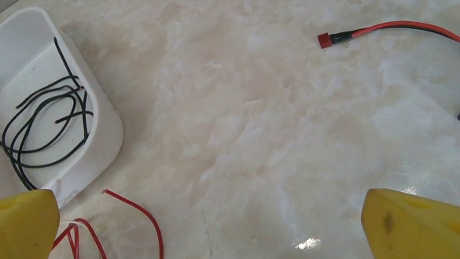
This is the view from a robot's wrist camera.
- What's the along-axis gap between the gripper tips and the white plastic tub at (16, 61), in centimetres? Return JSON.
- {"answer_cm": 33.6}
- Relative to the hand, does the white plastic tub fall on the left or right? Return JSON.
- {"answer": "left"}
